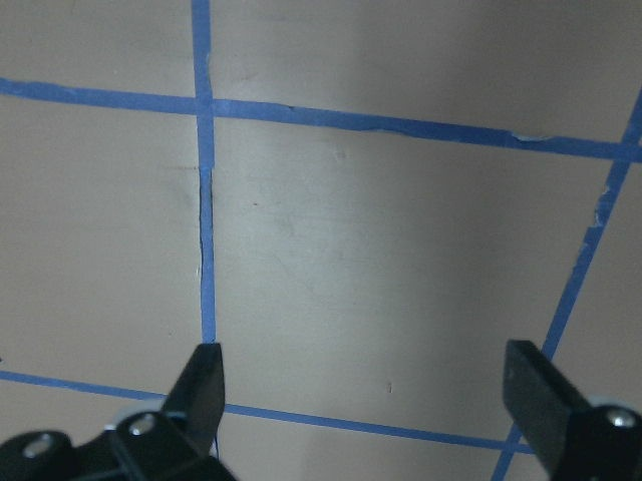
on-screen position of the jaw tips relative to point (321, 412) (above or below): above
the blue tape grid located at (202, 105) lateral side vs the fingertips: left
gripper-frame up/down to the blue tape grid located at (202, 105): up 9cm
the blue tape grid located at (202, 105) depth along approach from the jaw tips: 13cm
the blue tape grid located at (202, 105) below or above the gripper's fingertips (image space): above
